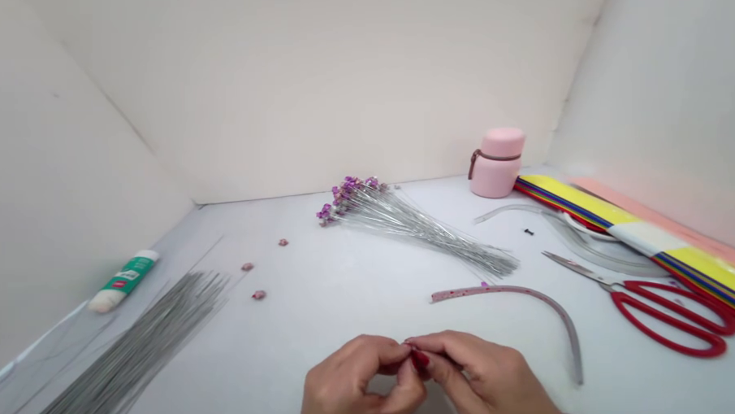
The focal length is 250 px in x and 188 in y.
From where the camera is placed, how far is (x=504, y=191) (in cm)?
48.8

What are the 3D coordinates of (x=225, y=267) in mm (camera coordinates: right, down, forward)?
(-210, 118, 389)

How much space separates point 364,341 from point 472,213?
1.094 feet

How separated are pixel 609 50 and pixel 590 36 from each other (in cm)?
4.7

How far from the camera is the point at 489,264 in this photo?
34.0 centimetres

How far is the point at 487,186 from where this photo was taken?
18.95 inches

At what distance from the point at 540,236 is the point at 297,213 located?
42.2 centimetres

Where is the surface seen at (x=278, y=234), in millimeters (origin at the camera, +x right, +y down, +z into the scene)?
(-158, 62, 456)

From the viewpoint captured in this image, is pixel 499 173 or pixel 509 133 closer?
pixel 509 133

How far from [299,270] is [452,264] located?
0.21 meters

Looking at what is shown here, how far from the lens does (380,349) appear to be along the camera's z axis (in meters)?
0.19

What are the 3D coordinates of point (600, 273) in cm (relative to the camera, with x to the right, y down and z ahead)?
(29.3, 11.0, 31.7)

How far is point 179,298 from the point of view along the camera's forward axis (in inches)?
13.73

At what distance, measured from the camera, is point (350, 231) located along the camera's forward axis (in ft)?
1.43

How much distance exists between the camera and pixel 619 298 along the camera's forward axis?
0.29 m

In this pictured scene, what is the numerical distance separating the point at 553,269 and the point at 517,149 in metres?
0.26

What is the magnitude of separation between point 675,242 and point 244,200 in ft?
2.38

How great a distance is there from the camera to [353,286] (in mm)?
335

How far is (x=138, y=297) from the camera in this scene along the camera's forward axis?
35.7cm
